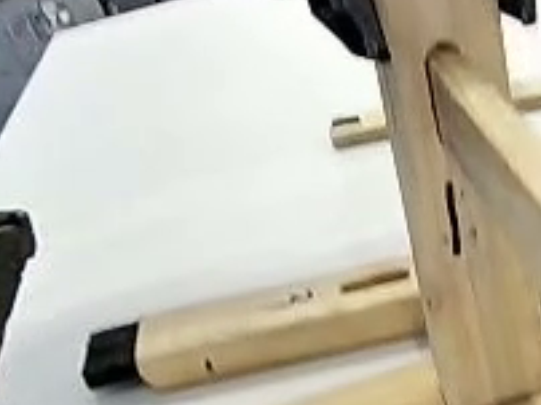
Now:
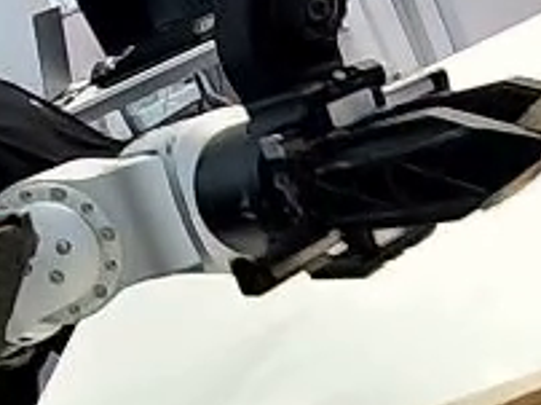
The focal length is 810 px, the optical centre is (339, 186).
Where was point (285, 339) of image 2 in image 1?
[186, 197]
